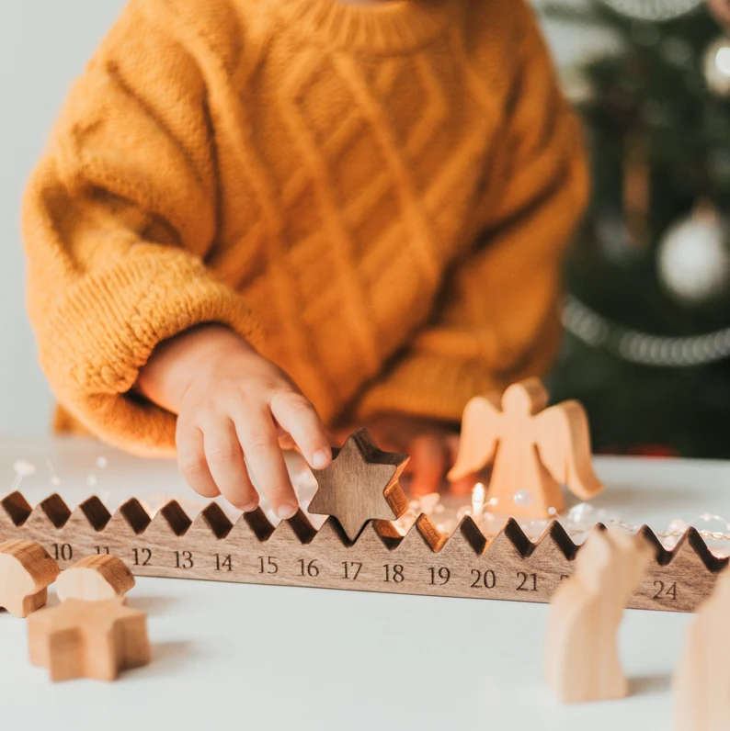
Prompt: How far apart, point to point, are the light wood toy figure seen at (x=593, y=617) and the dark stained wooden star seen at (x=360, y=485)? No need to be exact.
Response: The vector from the light wood toy figure seen at (x=593, y=617) to the dark stained wooden star seen at (x=360, y=485) has a length of 154 millimetres.

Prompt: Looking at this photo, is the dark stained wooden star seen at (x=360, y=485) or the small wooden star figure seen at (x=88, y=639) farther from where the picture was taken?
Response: Depth comparison of the dark stained wooden star seen at (x=360, y=485) and the small wooden star figure seen at (x=88, y=639): the farther is the dark stained wooden star.

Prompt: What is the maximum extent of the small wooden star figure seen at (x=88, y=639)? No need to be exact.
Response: The object referred to as the small wooden star figure seen at (x=88, y=639) is roughly 50 millimetres long.

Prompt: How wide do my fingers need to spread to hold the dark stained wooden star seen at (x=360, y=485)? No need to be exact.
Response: For the dark stained wooden star seen at (x=360, y=485), the width is 42 millimetres.

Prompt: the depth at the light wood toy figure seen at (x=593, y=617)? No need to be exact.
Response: By my estimate, the light wood toy figure seen at (x=593, y=617) is 584 millimetres from the camera.

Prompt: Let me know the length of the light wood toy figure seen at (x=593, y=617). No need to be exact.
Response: Measured end to end, the light wood toy figure seen at (x=593, y=617) is approximately 71 millimetres.

